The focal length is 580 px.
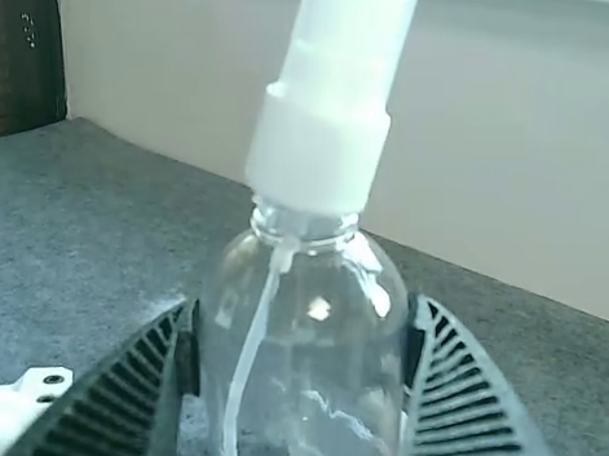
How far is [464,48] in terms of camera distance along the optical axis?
0.48 metres

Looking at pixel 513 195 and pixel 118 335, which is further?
pixel 513 195

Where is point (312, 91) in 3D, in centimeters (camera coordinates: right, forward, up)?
(0.1, 10.0, 2.4)

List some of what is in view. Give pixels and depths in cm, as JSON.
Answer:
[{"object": "bottle", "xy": [300, 370], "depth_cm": 11.6}]

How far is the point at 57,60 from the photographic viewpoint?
0.76 m

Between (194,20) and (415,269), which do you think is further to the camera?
(194,20)

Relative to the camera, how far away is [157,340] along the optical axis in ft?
0.37

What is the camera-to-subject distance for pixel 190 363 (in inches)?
4.60

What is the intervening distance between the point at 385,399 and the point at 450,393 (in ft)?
0.08

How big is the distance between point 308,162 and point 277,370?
1.67 inches

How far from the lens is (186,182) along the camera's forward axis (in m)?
0.65

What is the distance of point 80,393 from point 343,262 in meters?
0.05

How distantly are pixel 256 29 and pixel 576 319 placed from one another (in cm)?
39.4

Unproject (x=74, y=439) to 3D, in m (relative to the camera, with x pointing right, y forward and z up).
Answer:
(-0.034, 0.085, -0.031)

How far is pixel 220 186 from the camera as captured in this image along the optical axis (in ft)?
2.13

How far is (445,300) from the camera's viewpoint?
1.607 ft

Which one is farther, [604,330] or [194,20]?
[194,20]

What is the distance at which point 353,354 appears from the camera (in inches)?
4.59
